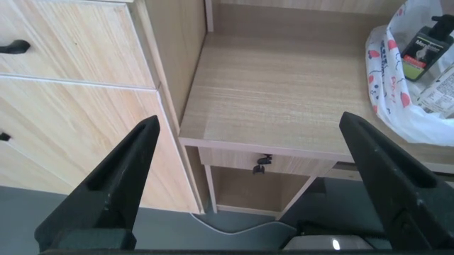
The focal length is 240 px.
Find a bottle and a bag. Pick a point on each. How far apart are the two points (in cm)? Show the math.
Bottle: pixel (433, 41), depth: about 43.9 cm
Bag: pixel (423, 127), depth: about 37.6 cm
Offset across the image: about 17.9 cm
Depth offset = 43.9 - 37.6 = 6.3 cm
Straight-line distance = sqrt(offset across the image^2 + depth offset^2) = sqrt(17.9^2 + 6.3^2) = 19.0 cm
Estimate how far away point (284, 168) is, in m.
0.511
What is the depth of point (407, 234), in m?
0.080
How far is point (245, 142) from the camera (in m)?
0.418
